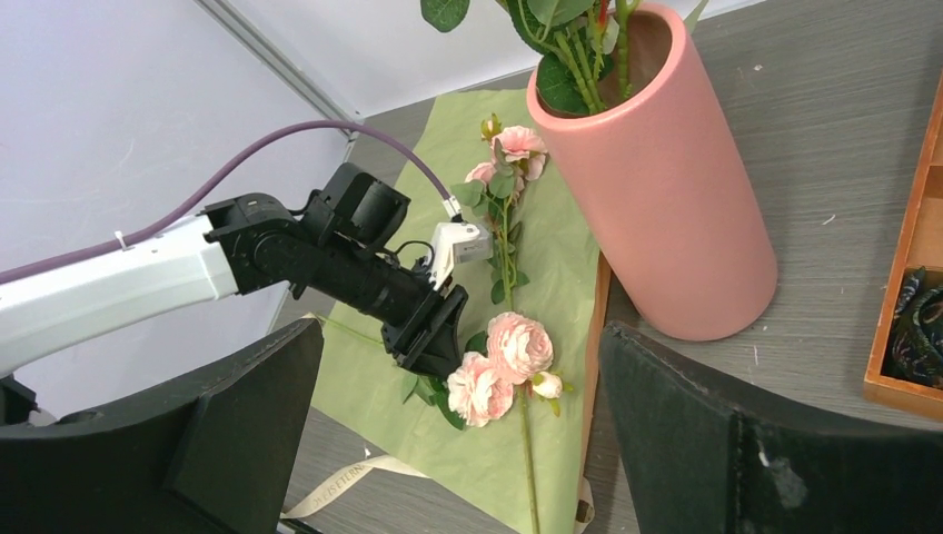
Relative to my gripper, is the vase on the left or the right?

For the vase, it's right.

The vase: still ahead of the fingertips after they advance 2 inches in the direction they face? True or false?

true

